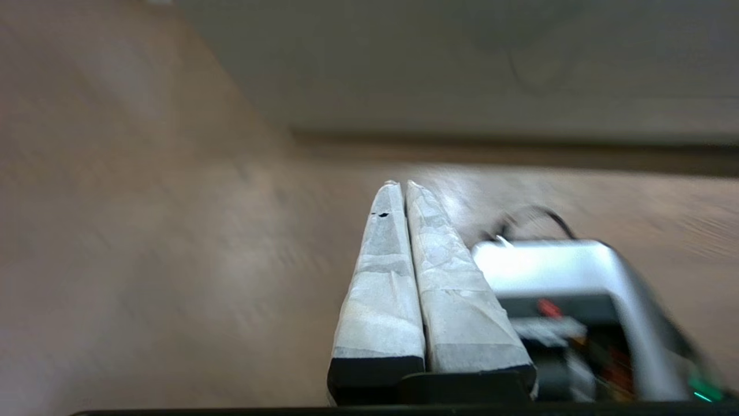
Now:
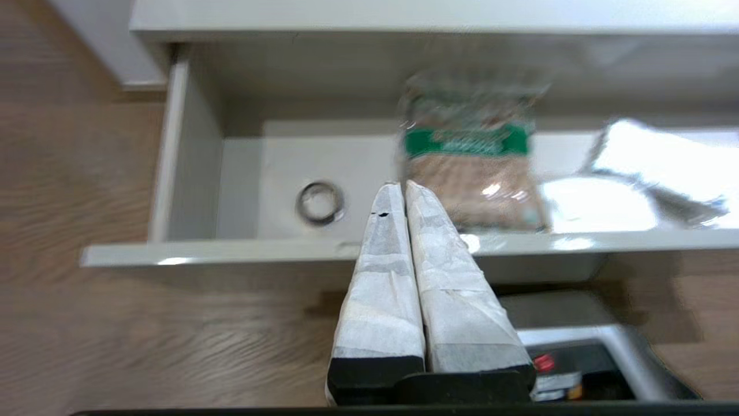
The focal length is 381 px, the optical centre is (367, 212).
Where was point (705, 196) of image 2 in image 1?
out of view
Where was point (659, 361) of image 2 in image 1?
[663, 313]
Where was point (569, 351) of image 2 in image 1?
[576, 298]
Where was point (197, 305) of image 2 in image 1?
[220, 221]
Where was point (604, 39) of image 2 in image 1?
out of view
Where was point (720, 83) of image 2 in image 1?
out of view
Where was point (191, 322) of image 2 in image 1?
[215, 236]
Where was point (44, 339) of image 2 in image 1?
[83, 241]
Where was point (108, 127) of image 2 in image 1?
[119, 27]
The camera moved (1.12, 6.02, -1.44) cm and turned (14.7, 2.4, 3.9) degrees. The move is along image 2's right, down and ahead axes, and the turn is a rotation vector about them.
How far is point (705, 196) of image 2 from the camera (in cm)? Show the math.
In image 1: out of view, so can't triangulate
Depth ≈ 54.3 cm
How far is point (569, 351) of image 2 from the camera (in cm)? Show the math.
In image 1: (576, 298)
Lens distortion: small
Corrected for the turn = (576, 298) rotated by (-14.7, -2.4, -3.9) degrees = (583, 390)
Shift in y = 390 - 351 = 39 px
Pixels from centre = 390 - 212 = 178 px
Depth = (focal length * move down - pixels from centre * move ahead) / shift = (381 * 6.02 - 178 * (-1.44)) / 39 = (2293.62 - (-256.32)) / 39 = 2549.94 / 39 = 65.4 cm
